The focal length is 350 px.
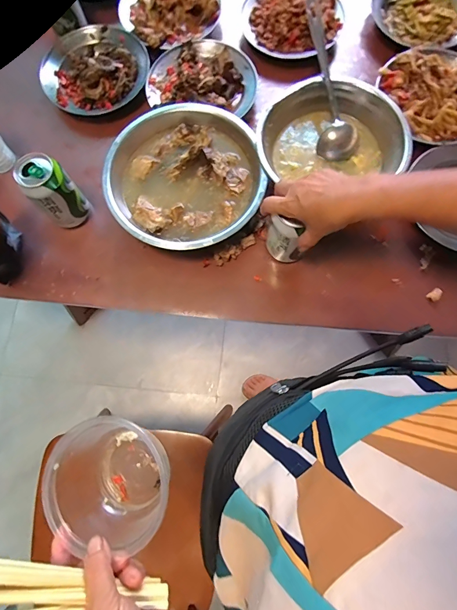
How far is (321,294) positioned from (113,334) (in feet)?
3.128

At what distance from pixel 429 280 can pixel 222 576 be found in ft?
1.603

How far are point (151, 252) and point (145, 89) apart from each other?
30.0 cm

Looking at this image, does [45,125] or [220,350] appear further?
[220,350]

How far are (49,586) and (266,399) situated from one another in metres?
0.242

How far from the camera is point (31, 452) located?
1206 millimetres

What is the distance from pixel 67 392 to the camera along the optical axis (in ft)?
4.156

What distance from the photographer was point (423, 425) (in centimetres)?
19.7

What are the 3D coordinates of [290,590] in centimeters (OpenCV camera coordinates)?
(3.3, 15.3, 18.7)

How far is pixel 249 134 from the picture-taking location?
1.809ft

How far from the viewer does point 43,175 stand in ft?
1.584

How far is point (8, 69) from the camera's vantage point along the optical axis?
650 millimetres

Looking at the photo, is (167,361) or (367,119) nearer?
(367,119)

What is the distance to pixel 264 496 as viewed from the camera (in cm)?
25.6

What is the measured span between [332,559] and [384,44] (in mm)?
813

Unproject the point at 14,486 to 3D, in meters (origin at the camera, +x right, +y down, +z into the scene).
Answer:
(-0.730, 0.618, 1.185)

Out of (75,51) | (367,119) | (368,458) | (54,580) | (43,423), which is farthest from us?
(43,423)

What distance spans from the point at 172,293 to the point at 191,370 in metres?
0.775

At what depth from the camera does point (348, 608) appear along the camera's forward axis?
15.9 cm

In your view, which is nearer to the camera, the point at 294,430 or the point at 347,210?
the point at 294,430

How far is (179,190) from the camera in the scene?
1.815 feet

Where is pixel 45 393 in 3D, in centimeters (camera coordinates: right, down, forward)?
(-65.9, 31.9, 125.3)

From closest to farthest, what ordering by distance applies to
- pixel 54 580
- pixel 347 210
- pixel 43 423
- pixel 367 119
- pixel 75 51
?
pixel 54 580, pixel 347 210, pixel 367 119, pixel 75 51, pixel 43 423
